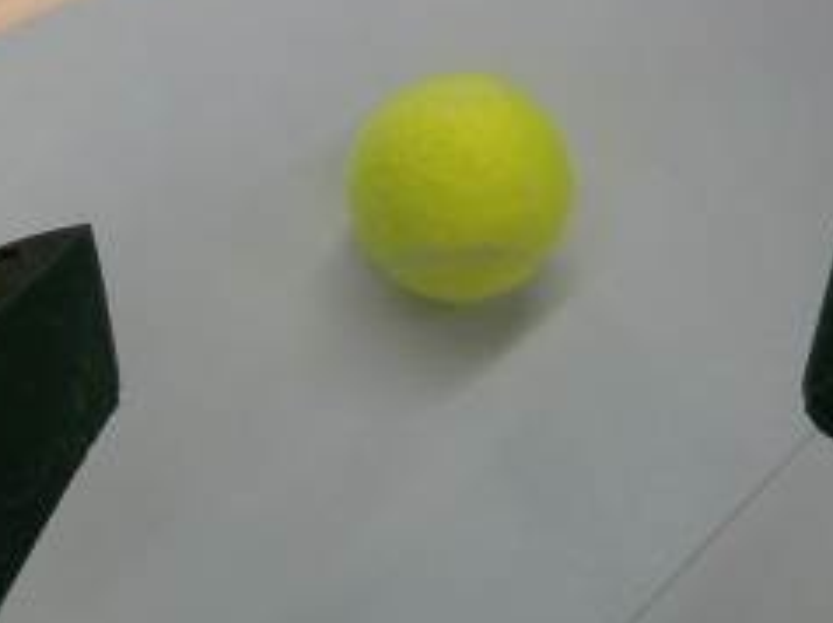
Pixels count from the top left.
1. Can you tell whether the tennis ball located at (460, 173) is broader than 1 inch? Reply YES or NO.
YES
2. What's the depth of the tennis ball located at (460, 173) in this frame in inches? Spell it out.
Eight inches
